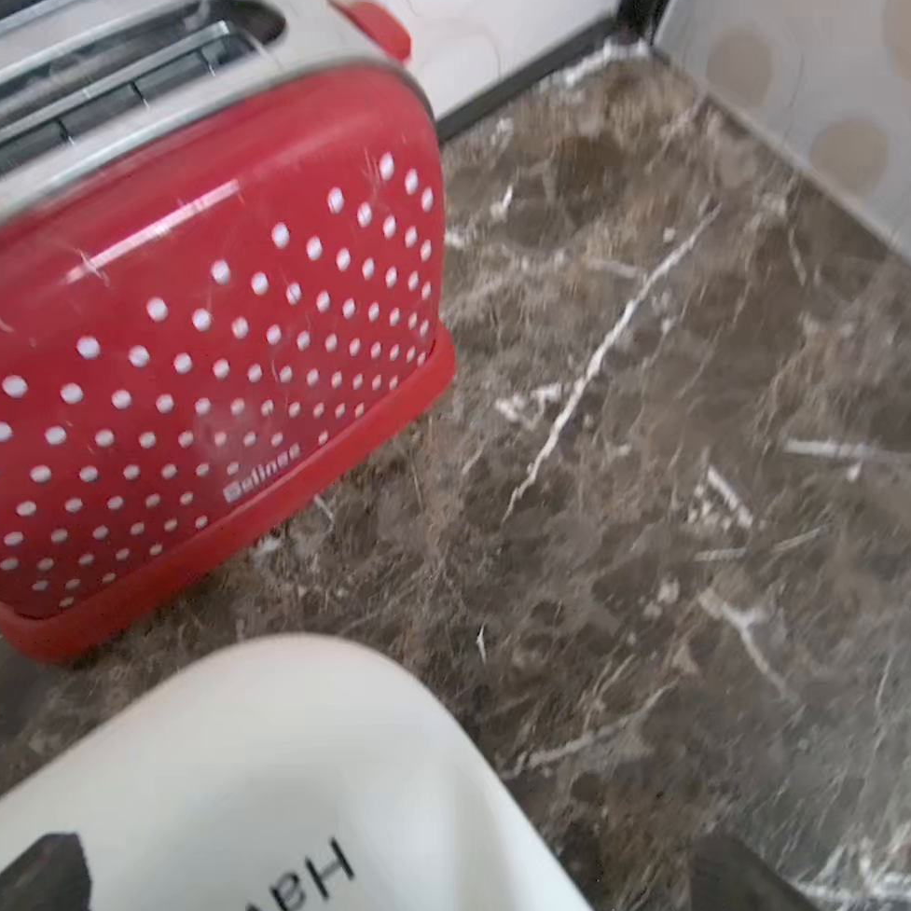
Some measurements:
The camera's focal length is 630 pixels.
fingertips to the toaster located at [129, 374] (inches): 7
